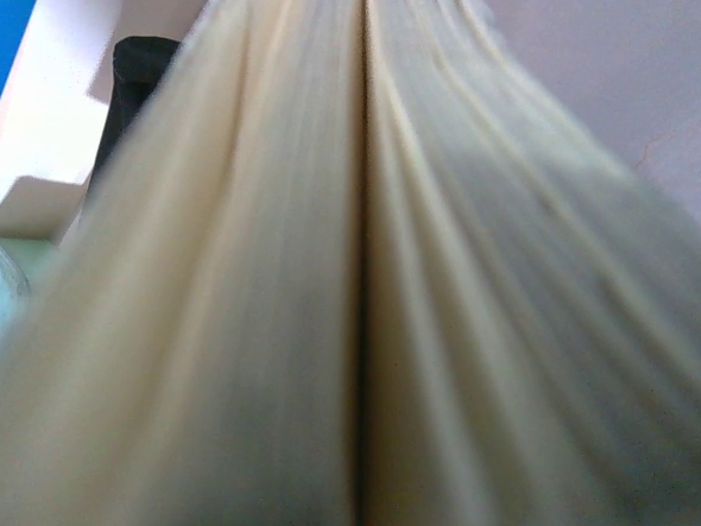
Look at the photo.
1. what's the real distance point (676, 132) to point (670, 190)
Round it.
3 centimetres.
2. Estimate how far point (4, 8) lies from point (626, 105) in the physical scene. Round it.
55 centimetres.
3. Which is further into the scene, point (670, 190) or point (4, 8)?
Point (4, 8).
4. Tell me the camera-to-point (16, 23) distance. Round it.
46 centimetres.
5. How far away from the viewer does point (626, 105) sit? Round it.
24 centimetres.
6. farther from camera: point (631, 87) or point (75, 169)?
Point (75, 169).
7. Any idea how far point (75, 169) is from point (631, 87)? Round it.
69 centimetres.
